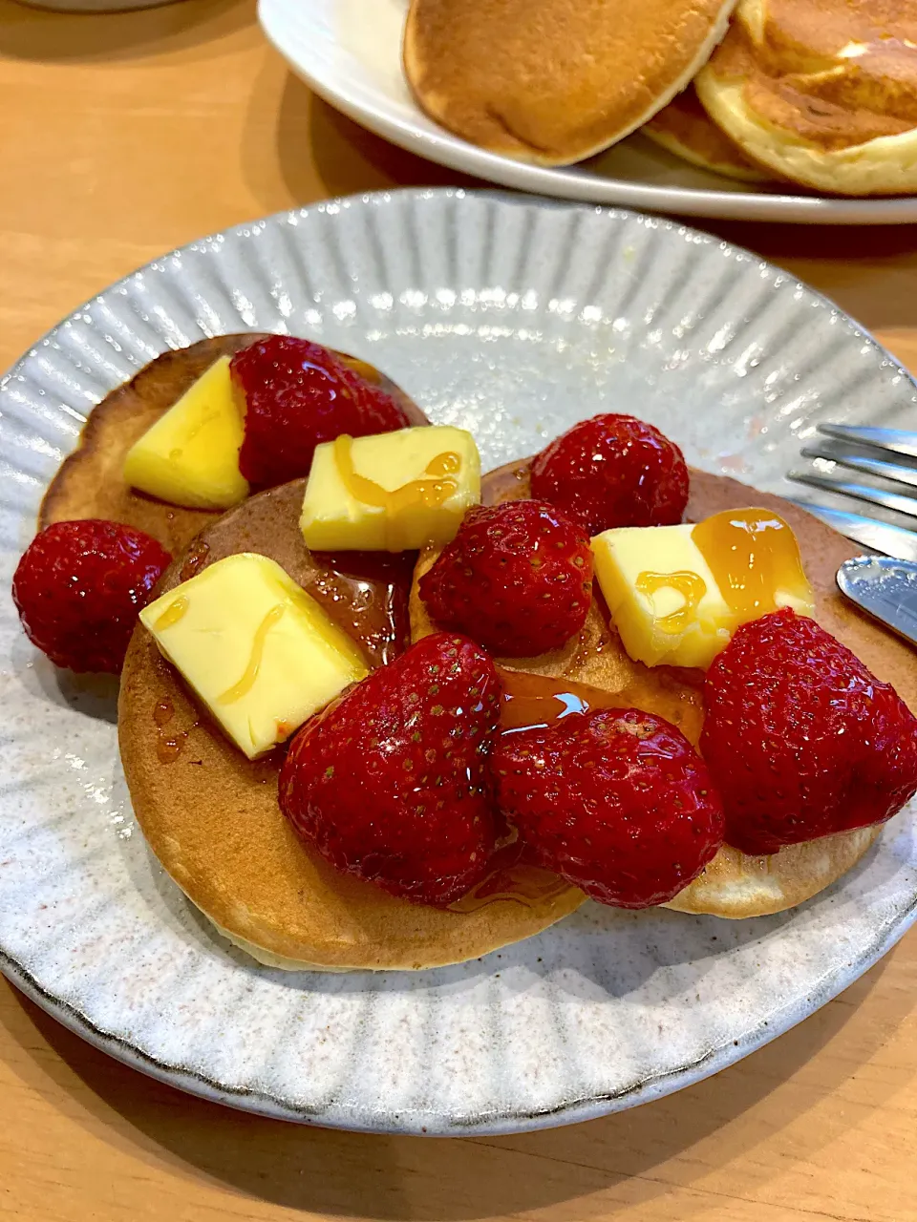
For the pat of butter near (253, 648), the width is 1.1 inches.
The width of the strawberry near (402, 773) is 1.4 inches.
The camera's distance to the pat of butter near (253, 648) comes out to 9.4 inches.
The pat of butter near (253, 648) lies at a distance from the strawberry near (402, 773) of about 1.8 inches.
